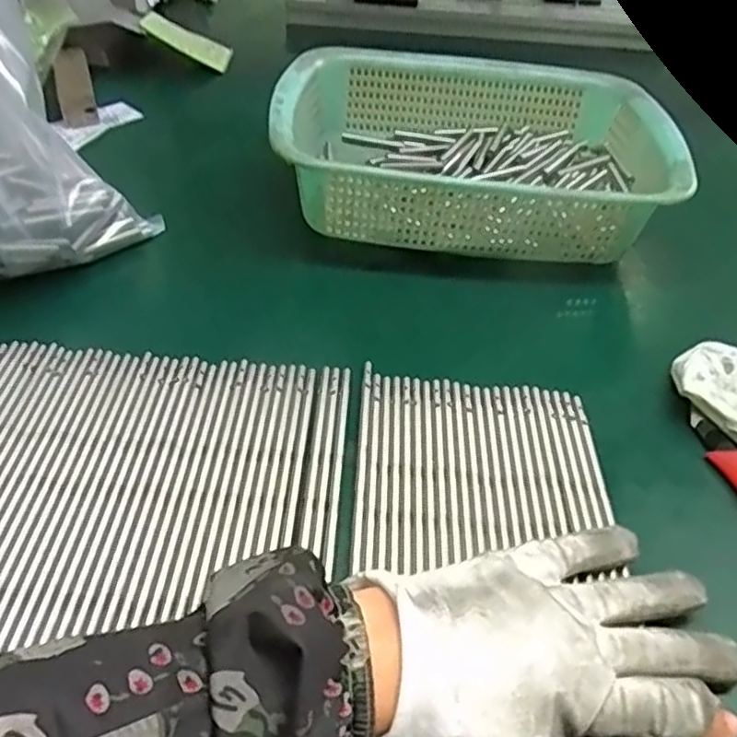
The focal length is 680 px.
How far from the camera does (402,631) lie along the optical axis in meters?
0.246

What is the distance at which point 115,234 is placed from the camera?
1.641 ft

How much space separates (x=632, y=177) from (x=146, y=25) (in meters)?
0.556

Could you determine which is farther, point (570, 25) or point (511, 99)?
point (570, 25)

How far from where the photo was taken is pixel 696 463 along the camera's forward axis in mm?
383

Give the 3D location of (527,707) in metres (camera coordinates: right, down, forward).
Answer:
(0.055, 0.118, 0.238)

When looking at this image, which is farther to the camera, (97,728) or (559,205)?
(559,205)

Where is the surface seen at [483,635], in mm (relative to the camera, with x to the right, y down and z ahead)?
(43, 99, 254)

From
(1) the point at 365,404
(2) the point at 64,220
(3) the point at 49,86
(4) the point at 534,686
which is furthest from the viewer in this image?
(3) the point at 49,86

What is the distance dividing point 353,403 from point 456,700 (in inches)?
7.61

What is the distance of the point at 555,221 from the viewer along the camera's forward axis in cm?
47.7

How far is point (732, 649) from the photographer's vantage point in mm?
291

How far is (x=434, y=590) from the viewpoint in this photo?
0.884ft

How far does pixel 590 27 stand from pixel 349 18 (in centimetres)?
32.7

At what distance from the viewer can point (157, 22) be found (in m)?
0.791

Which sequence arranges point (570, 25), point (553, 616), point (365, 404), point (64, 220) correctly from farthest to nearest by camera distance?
point (570, 25) → point (64, 220) → point (365, 404) → point (553, 616)

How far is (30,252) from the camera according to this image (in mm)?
457

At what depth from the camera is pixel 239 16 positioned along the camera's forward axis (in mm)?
980

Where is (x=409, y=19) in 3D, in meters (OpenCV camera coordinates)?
(0.056, -0.473, 0.928)

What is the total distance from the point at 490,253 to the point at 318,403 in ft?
0.634

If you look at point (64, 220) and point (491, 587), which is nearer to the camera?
point (491, 587)

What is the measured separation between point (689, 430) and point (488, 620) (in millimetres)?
213

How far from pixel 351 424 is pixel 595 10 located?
0.811 metres
